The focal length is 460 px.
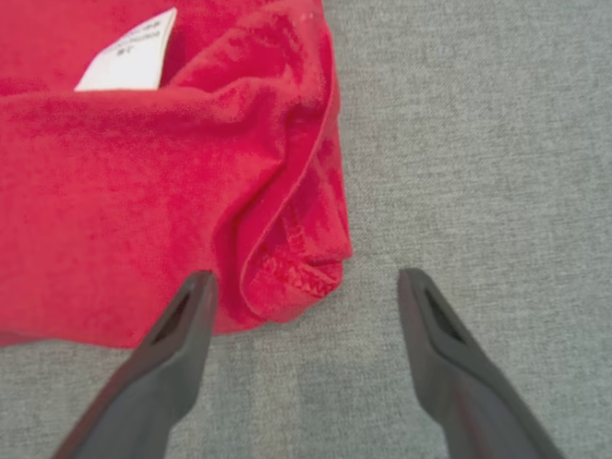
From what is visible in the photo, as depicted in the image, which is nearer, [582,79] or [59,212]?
[59,212]

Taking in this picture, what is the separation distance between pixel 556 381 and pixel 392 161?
86mm

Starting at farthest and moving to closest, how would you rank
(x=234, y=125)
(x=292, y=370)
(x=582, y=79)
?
(x=582, y=79)
(x=292, y=370)
(x=234, y=125)

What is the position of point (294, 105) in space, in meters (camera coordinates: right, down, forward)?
(-0.003, -0.031, 0.116)

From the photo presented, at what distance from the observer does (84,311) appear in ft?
0.391

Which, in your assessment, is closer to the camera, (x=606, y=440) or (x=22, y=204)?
(x=22, y=204)

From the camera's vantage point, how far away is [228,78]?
12.4 centimetres

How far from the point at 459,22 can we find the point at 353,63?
0.137 feet

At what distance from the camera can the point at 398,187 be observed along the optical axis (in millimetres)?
149

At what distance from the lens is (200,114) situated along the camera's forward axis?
0.117 metres

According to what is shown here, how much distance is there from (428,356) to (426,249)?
66 mm

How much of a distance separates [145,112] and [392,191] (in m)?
0.079

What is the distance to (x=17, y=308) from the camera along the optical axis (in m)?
0.116

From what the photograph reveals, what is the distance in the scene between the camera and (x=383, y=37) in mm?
161

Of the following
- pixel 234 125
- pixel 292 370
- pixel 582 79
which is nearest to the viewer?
pixel 234 125

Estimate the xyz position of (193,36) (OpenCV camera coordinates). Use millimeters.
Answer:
(-34, -58, 139)

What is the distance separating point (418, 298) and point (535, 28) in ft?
0.410

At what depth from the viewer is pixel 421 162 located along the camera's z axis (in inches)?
5.98

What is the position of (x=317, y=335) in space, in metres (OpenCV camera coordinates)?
(0.003, 0.033, 0.140)

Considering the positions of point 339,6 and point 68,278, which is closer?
point 68,278

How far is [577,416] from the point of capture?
0.466ft

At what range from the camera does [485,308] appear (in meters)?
0.145
